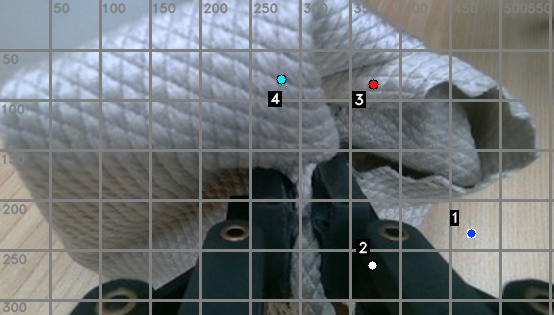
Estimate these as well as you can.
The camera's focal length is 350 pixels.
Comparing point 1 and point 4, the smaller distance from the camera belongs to point 4.
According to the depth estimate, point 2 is 2.6 inches from the camera.
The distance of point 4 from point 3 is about 1.0 inches.
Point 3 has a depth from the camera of 3.3 inches.
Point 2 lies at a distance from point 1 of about 4.6 inches.
